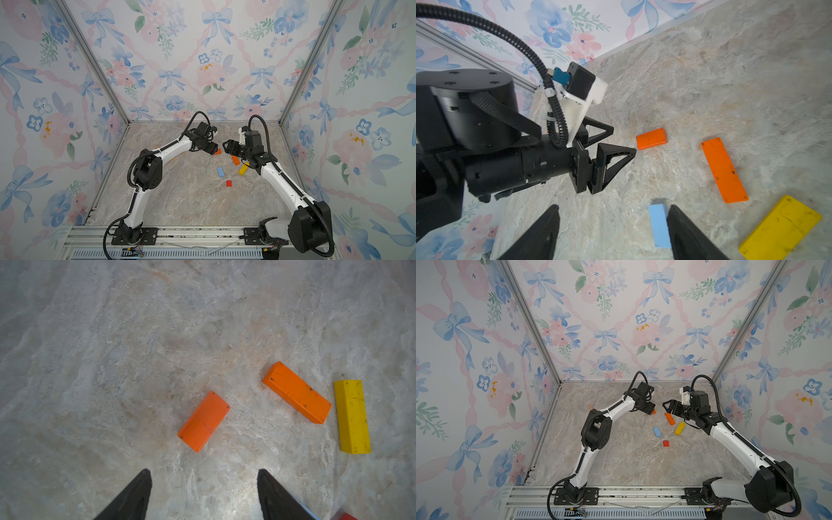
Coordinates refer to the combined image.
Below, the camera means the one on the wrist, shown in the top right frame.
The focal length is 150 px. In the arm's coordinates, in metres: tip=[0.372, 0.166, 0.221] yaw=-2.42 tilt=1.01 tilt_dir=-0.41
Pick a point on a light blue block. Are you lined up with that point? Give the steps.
Light blue block: pixel (658, 222)
Going straight down, the gripper lands at: (682, 204)
Error right in the image: about -0.042 m
Error up in the image: about -0.028 m
Image right, in the arm's axes = (cos(yaw), sin(yaw)) = (cos(-2.42), sin(-2.42)) = (-0.751, -0.661)
Image up, in the arm's axes = (-sin(yaw), cos(yaw)) = (0.661, -0.751)
Move = error right * image right + error up * image up = -0.042 * (-0.751, -0.661) + (-0.028) * (0.661, -0.751) = (0.013, 0.049) m
Goal = tip + move = (0.372, 0.166) + (0.013, 0.049) = (0.385, 0.215) m
Length of the move = sqrt(0.013^2 + 0.049^2) = 0.051 m
Lined up (within 0.02 m)? 0.051 >= 0.02, so no
